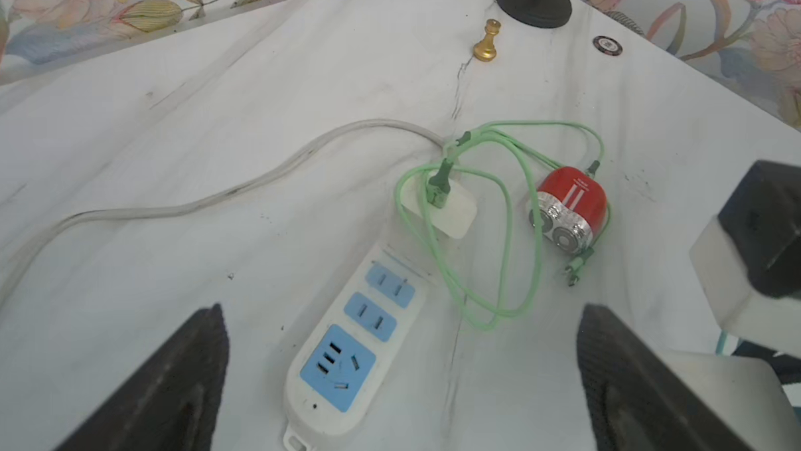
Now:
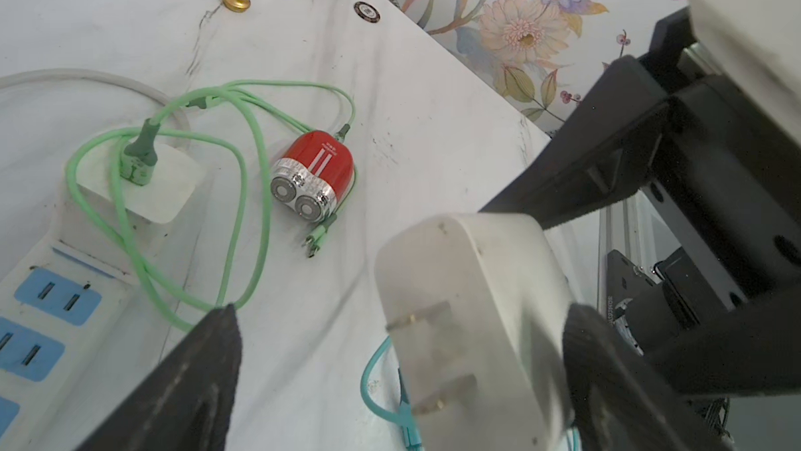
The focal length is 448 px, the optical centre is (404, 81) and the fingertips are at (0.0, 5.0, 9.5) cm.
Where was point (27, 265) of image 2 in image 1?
[370, 259]
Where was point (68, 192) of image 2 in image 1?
[395, 209]
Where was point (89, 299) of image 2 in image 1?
[408, 290]
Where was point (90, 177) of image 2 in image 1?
[408, 200]
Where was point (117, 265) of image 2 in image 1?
[423, 267]
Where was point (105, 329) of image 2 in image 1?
[418, 314]
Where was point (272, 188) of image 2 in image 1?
[530, 218]
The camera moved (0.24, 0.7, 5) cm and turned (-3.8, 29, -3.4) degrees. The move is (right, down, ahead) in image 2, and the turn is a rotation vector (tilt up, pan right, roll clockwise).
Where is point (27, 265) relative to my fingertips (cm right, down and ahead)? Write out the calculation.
Match in image 1: (370, 259)
Lens distortion: small
Corrected for the turn = (370, 259) rotated by (3.8, -29, 3.4) degrees = (101, 246)
Shift in x = 101 - 27 = 74 px
Pixels from centre = 101 - 404 = -303 px
Depth = (focal length * move right - pixels from centre * move ahead) / shift = (448 * 0.24 - (-303) * 5) / 74 = (107.52 - (-1515)) / 74 = 1622.52 / 74 = 21.9 cm
Right of the camera ≈ -18.5 cm
Down from the camera ≈ 8.5 cm
Offset = (right, down, depth) - fingertips = (-18.5, 8.5, 21.9) - (0.0, 5.0, 9.5) = (-18.5, 3.5, 12.4) cm
Between the fingers? no
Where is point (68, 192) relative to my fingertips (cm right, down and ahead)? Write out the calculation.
Match in image 1: (395, 209)
Lens distortion: small
Corrected for the turn = (395, 209) rotated by (3.8, -29, 3.4) degrees = (138, 186)
Shift in x = 138 - 68 = 70 px
Pixels from centre = 138 - 404 = -266 px
Depth = (focal length * move right - pixels from centre * move ahead) / shift = (448 * 0.24 - (-266) * 5) / 70 = (107.52 - (-1330)) / 70 = 1437.52 / 70 = 20.5 cm
Right of the camera ≈ -15.4 cm
Down from the camera ≈ 4.8 cm
Offset = (right, down, depth) - fingertips = (-15.4, 4.8, 20.5) - (0.0, 5.0, 9.5) = (-15.4, -0.2, 11.0) cm
Between the fingers? no
